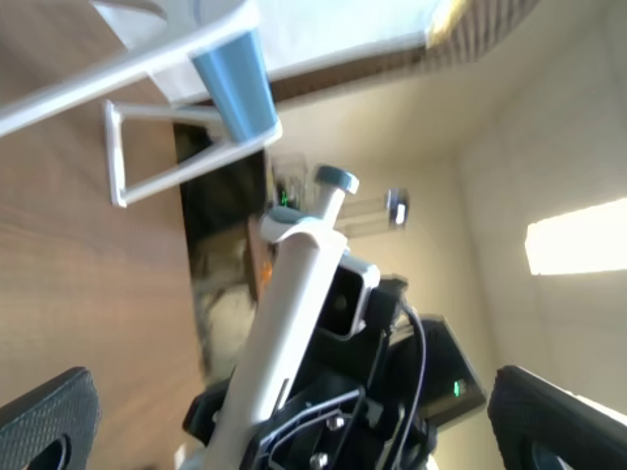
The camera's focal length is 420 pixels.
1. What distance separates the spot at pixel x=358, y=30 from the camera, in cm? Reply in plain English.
The camera sees the spot at pixel x=358, y=30 at a depth of 97.5 centimetres.
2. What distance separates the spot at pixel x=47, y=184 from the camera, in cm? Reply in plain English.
The z-distance from the camera to the spot at pixel x=47, y=184 is 47.4 centimetres.
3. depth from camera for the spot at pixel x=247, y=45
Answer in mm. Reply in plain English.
The spot at pixel x=247, y=45 lies at roughly 425 millimetres from the camera.
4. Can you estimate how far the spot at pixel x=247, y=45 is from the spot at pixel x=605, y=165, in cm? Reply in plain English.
distance from the spot at pixel x=605, y=165 to the spot at pixel x=247, y=45 is roughly 310.5 centimetres
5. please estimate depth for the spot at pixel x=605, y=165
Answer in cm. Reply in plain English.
The spot at pixel x=605, y=165 is at a depth of 284.0 centimetres.
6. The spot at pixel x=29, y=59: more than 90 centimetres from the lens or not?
no
